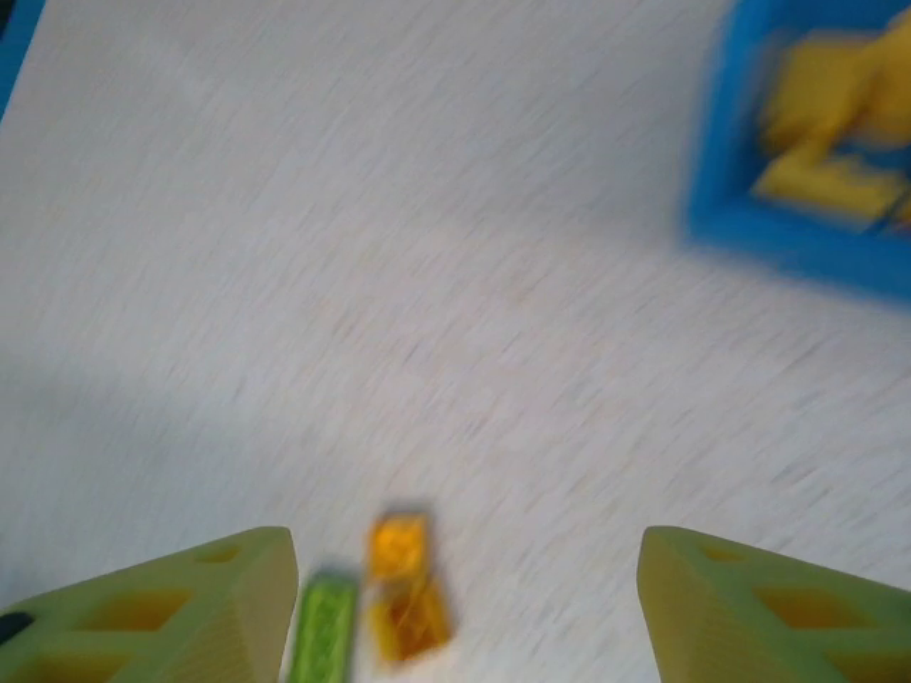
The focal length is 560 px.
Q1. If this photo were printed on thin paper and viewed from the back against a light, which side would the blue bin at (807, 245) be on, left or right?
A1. left

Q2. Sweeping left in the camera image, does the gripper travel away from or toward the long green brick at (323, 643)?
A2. toward

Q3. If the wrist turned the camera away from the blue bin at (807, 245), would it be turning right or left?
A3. left

